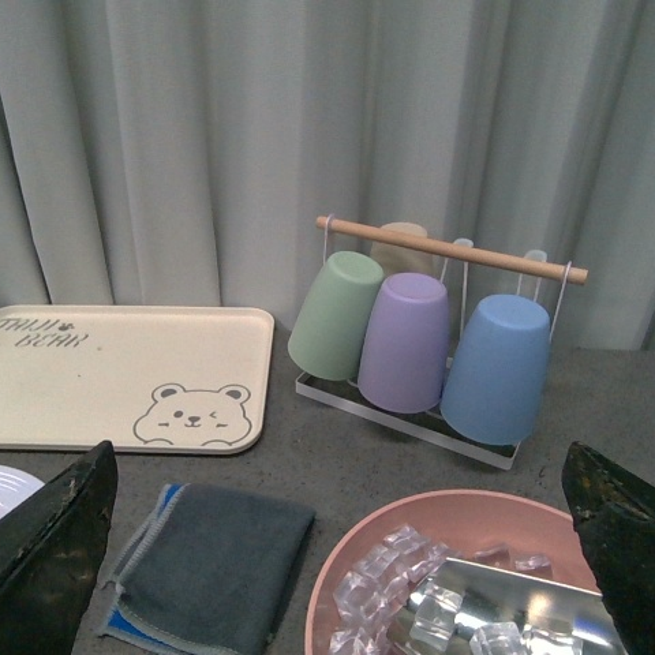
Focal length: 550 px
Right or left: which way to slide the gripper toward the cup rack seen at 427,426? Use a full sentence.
Aligning the TCP with the cup rack seen at 427,426 requires a shift to the right.
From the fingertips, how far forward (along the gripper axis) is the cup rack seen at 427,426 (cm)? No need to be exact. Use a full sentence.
Along where the gripper points, the separation between its tips and the cup rack seen at 427,426 is 33 cm.
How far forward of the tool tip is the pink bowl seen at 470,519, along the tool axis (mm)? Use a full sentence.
Depth-wise, along the approach, the pink bowl seen at 470,519 lies in front of the fingers by 159 mm.
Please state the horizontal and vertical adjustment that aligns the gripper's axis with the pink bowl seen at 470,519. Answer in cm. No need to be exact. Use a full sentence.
Aligning the claw with the pink bowl seen at 470,519 in the end effector's frame takes 11 cm to the right and 20 cm down.
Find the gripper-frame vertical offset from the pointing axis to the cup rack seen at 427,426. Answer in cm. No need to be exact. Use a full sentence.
The TCP, moving up or down in the tool frame to center on the cup rack seen at 427,426, needs to go 27 cm down.
